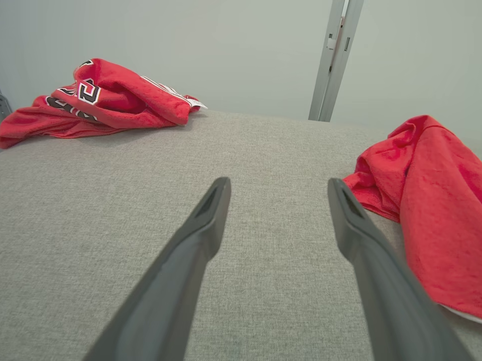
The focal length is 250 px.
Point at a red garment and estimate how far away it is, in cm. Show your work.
Pixel: (114, 102)
Endpoints: (91, 59), (101, 134)
Size in the image = √((101 - 91)² + (134 - 59)²) = 76 px
Real size ≈ 10.0 cm
Depth = focal length × real size / size in the image = 250 × 10.0 / 76 = 32.9 cm
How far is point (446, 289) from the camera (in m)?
0.180
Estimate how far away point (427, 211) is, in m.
0.211
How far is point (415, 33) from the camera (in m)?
0.662
